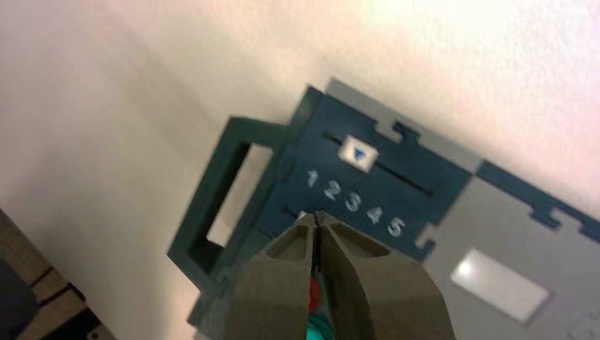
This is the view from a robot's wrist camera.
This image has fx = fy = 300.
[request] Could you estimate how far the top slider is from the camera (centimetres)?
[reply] 17.0 cm
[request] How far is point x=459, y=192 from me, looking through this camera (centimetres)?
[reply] 17.6 cm
